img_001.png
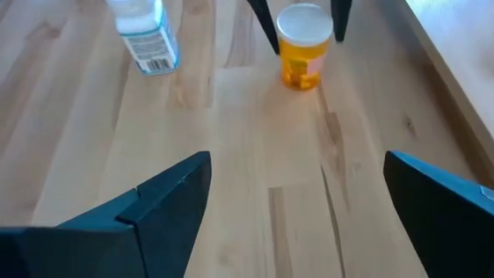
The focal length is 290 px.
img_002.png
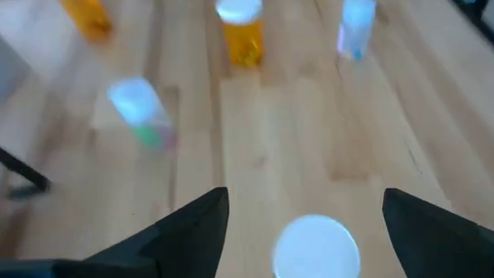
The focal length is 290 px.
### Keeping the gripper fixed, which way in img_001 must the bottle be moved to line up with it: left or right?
right

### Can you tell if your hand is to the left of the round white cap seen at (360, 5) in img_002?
yes

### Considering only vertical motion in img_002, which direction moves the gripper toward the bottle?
up

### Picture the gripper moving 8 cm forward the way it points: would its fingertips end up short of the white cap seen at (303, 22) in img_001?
yes

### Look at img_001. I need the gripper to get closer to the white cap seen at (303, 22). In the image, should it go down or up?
up

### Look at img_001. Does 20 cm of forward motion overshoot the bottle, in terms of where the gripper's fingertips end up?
yes

